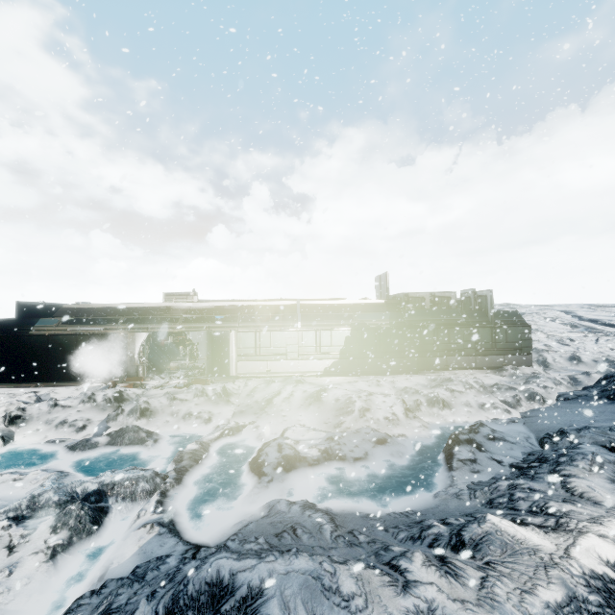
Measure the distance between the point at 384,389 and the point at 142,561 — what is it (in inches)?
491

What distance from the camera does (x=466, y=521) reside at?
5477 millimetres

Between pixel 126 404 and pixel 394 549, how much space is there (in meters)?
13.8

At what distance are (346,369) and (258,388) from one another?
5.50 meters

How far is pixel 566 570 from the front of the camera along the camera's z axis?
3.74 metres

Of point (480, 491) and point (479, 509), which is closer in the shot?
point (479, 509)

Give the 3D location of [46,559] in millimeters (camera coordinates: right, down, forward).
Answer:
(-5004, 4839, 5898)

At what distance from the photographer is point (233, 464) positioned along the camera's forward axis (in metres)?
10.3

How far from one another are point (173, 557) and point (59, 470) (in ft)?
22.7

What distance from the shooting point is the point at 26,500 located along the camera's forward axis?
7219 mm

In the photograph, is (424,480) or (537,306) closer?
(424,480)

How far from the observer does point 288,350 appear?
721 inches

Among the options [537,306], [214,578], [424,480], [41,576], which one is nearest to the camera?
[214,578]

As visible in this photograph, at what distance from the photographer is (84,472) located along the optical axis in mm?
9812

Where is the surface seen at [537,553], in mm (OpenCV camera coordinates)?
(3087, 3294, 4125)

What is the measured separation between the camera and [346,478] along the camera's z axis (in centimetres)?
910

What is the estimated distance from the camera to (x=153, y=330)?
1834 cm

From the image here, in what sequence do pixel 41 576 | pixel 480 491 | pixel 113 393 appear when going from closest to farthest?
pixel 41 576 < pixel 480 491 < pixel 113 393

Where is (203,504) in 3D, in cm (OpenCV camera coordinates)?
(-272, 515, 802)

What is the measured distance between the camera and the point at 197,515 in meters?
7.61

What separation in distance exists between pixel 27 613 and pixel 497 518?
7.80m

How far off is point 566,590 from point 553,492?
11.9 feet

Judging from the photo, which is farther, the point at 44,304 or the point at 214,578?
the point at 44,304
